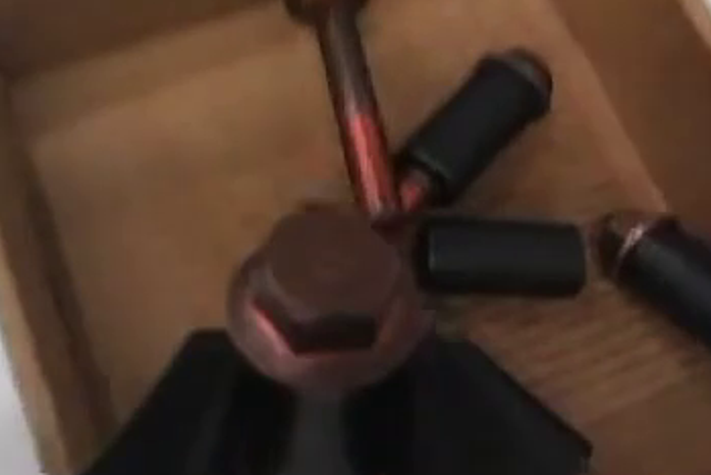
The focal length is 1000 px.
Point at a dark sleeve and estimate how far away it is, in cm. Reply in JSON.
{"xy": [302, 473], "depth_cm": 10.8}
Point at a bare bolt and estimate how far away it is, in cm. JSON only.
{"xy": [347, 98], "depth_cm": 22.7}
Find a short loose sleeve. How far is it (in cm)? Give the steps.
Position in the image: (500, 255)
Edge pixels: (416, 253), (587, 258)
Size in the image = √((587 - 416)² + (258 - 253)²) = 171 px
Physical size ≈ 3.7 cm
Depth = focal length × physical size / size in the image = 1000 × 3.7 / 171 = 21.6 cm
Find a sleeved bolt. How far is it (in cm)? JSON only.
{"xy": [703, 298], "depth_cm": 21.0}
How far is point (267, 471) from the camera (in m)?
0.11
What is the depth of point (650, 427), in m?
0.23
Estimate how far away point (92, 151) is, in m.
0.24
